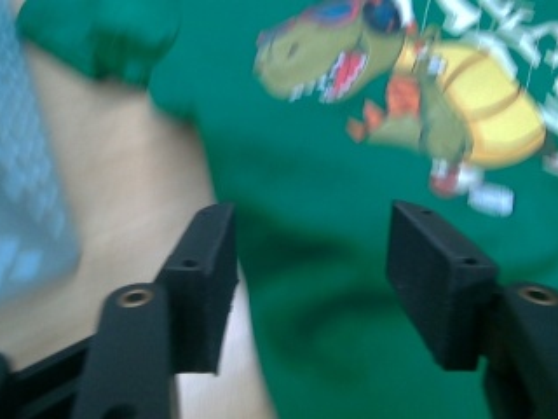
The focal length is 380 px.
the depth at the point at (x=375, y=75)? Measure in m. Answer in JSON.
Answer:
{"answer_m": 0.23}
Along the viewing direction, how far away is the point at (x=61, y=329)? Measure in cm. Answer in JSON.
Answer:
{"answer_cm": 16}
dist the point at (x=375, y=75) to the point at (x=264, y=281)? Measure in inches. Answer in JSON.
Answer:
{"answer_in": 6}
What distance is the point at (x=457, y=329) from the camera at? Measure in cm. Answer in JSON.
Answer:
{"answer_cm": 7}
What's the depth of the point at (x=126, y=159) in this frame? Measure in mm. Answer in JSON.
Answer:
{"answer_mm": 198}
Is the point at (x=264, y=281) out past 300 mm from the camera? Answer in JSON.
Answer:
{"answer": false}
